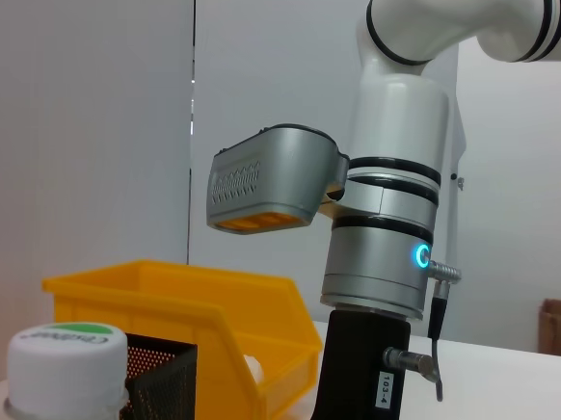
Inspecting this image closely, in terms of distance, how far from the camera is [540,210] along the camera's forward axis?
60.94 inches

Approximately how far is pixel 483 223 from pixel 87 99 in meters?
1.20

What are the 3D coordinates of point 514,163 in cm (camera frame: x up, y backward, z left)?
(12.2, -156.2, -60.9)

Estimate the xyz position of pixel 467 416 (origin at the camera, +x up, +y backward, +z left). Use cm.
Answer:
(-19.5, -56.3, -17.6)

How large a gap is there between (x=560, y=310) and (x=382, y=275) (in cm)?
134.5

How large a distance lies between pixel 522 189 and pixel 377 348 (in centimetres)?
134.1

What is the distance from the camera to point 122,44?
2.479 feet

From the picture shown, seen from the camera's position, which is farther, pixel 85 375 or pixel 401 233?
pixel 401 233

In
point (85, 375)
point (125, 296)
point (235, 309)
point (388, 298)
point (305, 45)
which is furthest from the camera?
point (305, 45)

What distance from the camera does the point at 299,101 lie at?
0.89m

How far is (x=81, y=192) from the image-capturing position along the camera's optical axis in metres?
0.69

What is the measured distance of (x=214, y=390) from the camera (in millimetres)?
449

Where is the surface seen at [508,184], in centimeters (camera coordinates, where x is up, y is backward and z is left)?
(6.7, -156.9, -59.7)

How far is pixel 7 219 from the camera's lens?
58.7cm

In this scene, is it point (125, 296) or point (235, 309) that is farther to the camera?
point (235, 309)

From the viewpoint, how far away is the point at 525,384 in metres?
0.65

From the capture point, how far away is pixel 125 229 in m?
0.78

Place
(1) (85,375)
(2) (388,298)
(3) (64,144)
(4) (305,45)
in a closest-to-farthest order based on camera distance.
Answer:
(1) (85,375)
(2) (388,298)
(3) (64,144)
(4) (305,45)

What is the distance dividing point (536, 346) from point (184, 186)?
3.656 feet

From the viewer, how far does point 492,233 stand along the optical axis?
158.9cm

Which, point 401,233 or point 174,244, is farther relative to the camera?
point 174,244

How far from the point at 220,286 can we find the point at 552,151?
4.029ft

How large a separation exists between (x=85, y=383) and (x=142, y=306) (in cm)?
29.3
